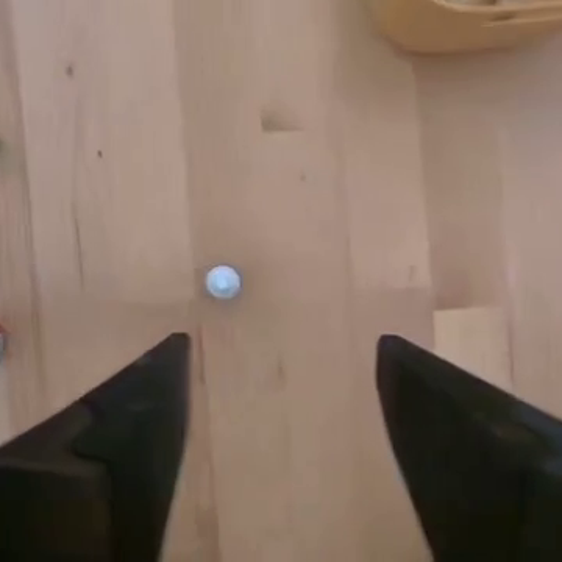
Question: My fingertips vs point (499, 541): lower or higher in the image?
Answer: Higher.

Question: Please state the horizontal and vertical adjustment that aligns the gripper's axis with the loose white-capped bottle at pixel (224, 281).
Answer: Left by 2.0 cm / down by 3.7 cm.

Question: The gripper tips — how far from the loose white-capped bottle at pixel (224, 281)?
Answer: 15.6 cm.

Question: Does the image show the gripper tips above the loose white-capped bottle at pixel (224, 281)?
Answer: No.

